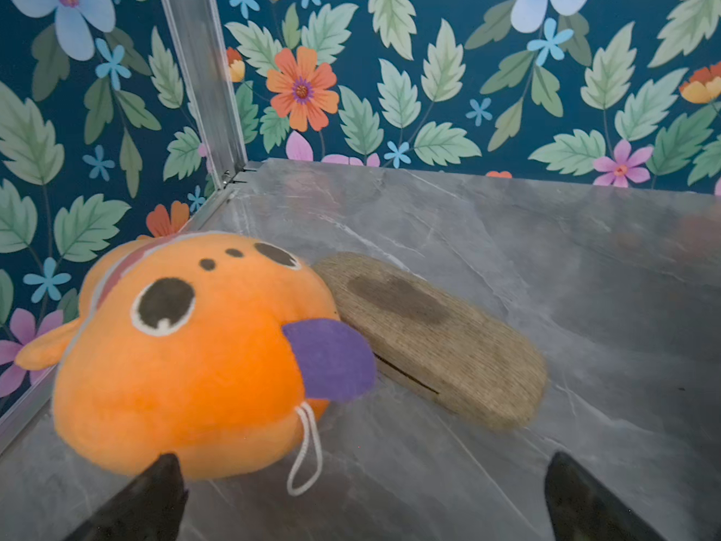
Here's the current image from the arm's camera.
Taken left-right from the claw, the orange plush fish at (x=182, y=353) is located 6.6 centimeters left.
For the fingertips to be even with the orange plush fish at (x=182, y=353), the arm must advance 3.8 centimeters.
